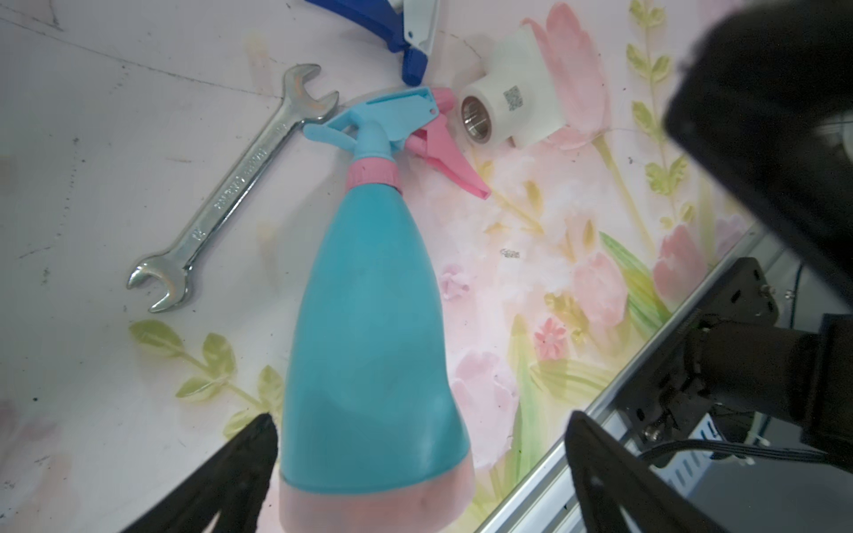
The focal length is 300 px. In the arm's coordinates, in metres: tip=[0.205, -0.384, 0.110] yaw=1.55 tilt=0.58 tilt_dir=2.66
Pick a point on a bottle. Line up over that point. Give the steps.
Bottle: at (377, 469)
Spot straight below the gripper: (412, 412)
Error right in the image ≈ -0.012 m
Error up in the image ≈ -0.015 m
Image right, in the arm's axes = (cos(yaw), sin(yaw)) = (cos(1.55), sin(1.55)) = (0.021, 1.000)
Image up, in the arm's axes = (-sin(yaw), cos(yaw)) = (-1.000, 0.021)
Move = error right × image right + error up × image up = -0.012 × (0.021, 1.000) + (-0.015) × (-1.000, 0.021) = (0.015, -0.012) m
Target = tip + move = (0.205, -0.384) + (0.015, -0.012) = (0.220, -0.396) m
Distance to move = √(0.015² + (-0.012)²) = 0.019 m
Lined up to begin with (within 0.02 m)? 0.019 < 0.02, so yes
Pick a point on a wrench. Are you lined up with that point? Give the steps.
Wrench: at (167, 265)
Spot straight below the gripper: (412, 412)
Error right in the image ≈ -0.109 m
Error up in the image ≈ 0.051 m
Image right, in the arm's axes = (cos(yaw), sin(yaw)) = (cos(1.55), sin(1.55)) = (0.021, 1.000)
Image up, in the arm's axes = (-sin(yaw), cos(yaw)) = (-1.000, 0.021)
Move = error right × image right + error up × image up = -0.109 × (0.021, 1.000) + 0.051 × (-1.000, 0.021) = (-0.053, -0.108) m
Target = tip + move = (0.205, -0.384) + (-0.053, -0.108) = (0.152, -0.492) m
Distance to move = √((-0.053)² + (-0.108)²) = 0.120 m
Lined up (within 0.02 m)? 0.120 ≥ 0.02, so no
